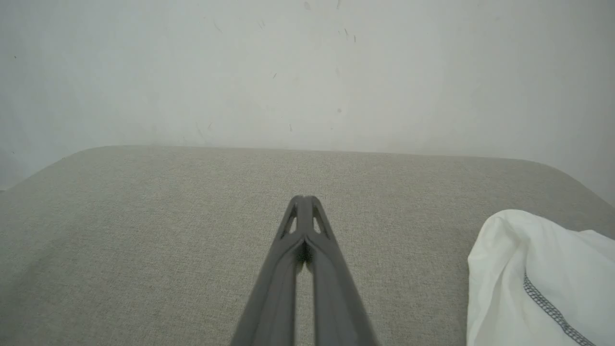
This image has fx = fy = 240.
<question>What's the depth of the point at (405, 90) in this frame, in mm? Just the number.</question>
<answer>534</answer>
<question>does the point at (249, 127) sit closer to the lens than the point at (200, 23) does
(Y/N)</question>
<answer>N</answer>
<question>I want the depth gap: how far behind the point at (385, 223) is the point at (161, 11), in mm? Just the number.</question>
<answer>223</answer>
